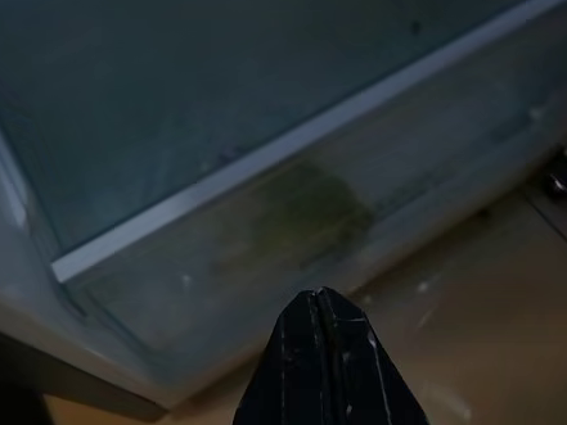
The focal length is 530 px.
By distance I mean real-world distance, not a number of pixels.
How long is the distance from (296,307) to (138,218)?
0.184 m

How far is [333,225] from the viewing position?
41.5 centimetres

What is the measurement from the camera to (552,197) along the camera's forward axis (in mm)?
648

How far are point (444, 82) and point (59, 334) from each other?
26.0 centimetres

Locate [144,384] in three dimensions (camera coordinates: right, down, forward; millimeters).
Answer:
(-110, 136, 407)

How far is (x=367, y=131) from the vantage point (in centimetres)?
31.1

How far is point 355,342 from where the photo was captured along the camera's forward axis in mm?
85

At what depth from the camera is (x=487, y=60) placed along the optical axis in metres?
0.329

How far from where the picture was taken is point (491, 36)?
312 millimetres

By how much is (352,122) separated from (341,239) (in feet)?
0.559

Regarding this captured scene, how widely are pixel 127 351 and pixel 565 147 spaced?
53.7 centimetres

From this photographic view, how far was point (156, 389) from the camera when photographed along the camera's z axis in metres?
0.436

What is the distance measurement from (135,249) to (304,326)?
0.195 metres

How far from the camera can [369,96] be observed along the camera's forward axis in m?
0.297

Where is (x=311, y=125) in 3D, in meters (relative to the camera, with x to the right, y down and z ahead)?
(0.015, -0.048, 0.290)

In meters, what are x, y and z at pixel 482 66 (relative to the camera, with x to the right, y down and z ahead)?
(0.123, -0.091, 0.330)

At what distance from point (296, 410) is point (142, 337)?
318mm

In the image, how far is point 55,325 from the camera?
0.867 feet
